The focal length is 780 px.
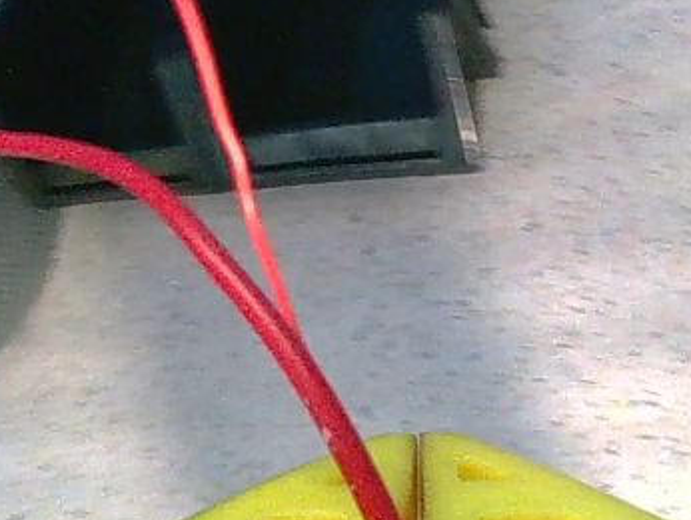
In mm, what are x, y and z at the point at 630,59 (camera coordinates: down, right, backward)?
(-84, 120, -315)

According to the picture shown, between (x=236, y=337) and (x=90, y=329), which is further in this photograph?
(x=90, y=329)

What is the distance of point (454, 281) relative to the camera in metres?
0.33

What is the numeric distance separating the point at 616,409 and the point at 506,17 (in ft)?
0.59

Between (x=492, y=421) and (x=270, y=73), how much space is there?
7.42 inches

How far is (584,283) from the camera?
30.1cm

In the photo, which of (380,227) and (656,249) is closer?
(656,249)

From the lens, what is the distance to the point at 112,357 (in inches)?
15.74

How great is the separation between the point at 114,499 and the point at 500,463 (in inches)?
12.93

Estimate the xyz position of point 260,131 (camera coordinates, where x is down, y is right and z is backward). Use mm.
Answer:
(-56, -36, -338)

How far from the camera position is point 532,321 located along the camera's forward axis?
307 mm

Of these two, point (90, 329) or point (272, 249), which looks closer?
point (272, 249)

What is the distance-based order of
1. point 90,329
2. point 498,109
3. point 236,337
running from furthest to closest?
point 90,329 → point 236,337 → point 498,109

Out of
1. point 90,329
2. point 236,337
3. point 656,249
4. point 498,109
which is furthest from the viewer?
point 90,329

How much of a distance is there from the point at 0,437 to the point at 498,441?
26.1 centimetres

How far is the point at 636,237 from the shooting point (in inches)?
11.64

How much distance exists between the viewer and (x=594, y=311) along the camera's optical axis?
0.30m

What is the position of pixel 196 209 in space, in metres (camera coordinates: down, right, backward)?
(-0.026, -0.074, -0.399)

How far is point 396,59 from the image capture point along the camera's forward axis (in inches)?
14.36

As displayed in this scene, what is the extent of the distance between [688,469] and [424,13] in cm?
18.5

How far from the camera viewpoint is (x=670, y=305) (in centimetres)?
28.4

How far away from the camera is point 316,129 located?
0.33m

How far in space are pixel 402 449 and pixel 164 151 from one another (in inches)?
11.66
